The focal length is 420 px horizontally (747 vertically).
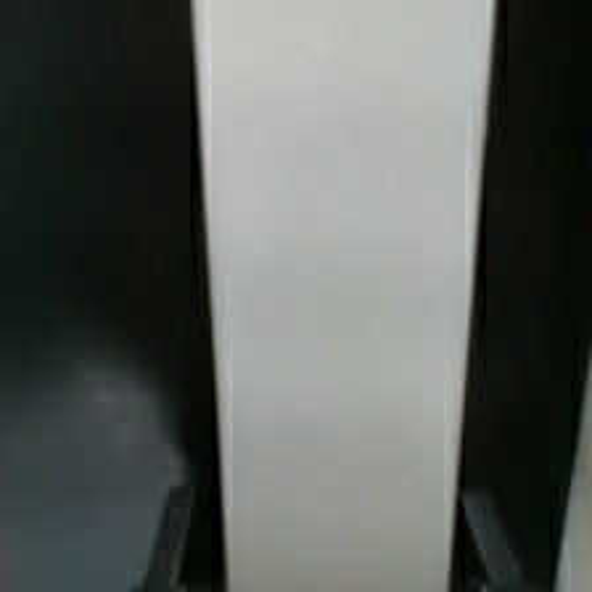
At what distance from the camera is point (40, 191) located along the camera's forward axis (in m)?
0.070

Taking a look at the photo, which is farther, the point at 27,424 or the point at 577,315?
the point at 577,315

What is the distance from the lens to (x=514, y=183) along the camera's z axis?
88mm

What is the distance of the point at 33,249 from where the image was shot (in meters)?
0.072

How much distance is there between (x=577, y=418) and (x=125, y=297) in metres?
0.108

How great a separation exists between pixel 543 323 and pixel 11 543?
0.117 m

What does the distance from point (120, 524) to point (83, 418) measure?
0.015m

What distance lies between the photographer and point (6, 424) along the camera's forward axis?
77 mm

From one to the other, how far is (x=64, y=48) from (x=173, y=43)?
0.65 inches

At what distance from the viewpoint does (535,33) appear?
0.081 m

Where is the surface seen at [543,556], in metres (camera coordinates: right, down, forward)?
(0.066, 0.041, 0.114)

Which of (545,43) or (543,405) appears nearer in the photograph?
(545,43)

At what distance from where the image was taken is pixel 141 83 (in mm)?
69

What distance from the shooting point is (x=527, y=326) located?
0.096m

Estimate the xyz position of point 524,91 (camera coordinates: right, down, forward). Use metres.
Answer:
(0.045, -0.022, 0.084)

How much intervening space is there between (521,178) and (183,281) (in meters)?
0.070

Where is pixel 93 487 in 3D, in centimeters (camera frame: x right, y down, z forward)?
(-4.1, 2.2, 8.4)

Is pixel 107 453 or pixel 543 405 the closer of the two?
pixel 107 453

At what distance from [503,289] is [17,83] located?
0.095 m

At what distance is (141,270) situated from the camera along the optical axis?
0.250ft

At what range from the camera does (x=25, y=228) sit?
7.1cm
